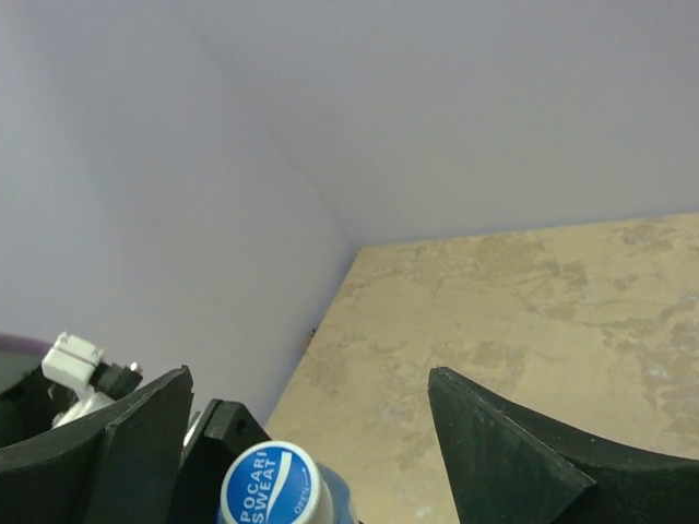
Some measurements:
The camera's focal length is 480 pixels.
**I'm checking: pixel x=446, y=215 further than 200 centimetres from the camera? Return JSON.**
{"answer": false}

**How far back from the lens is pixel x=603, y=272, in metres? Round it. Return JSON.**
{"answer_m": 0.64}

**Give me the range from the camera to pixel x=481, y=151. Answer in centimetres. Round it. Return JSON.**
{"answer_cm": 71}

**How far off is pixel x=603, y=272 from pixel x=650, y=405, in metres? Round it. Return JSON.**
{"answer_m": 0.20}

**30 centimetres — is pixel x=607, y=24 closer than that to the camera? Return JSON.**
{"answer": false}

